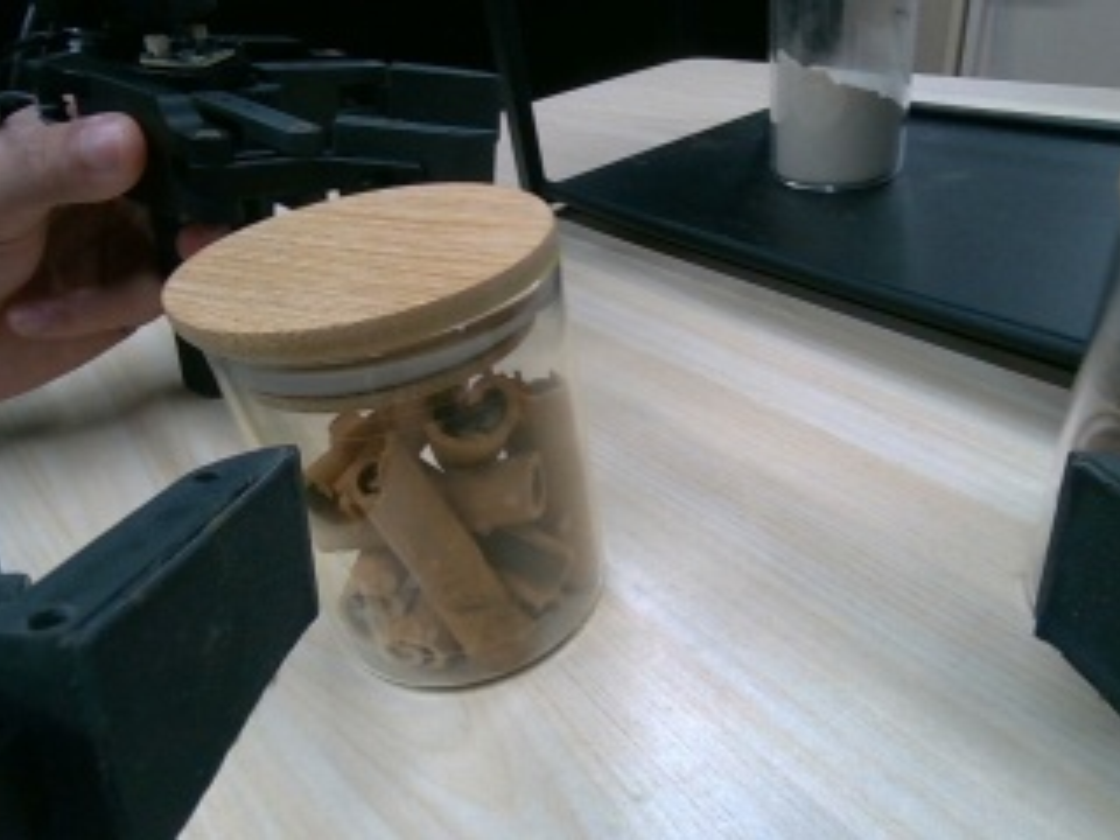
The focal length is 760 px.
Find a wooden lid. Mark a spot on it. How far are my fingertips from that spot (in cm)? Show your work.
Where the fingertips would meet: at (662, 480), depth ≈ 11.2 cm
Wooden lid: at (337, 285), depth ≈ 12.3 cm
Forward = object depth − fingertip depth = 12.3 − 11.2 = 1.1 cm
Right of the fingertips ≈ -5.2 cm
Down from the fingertips ≈ -3.1 cm
Distance = √(forward² + right² + down²) = √(1.1² + (-5.2)² + (-3.1)²) = 6.2 cm
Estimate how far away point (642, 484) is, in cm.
20.7
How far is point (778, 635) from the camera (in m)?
0.162
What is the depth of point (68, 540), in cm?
21.7
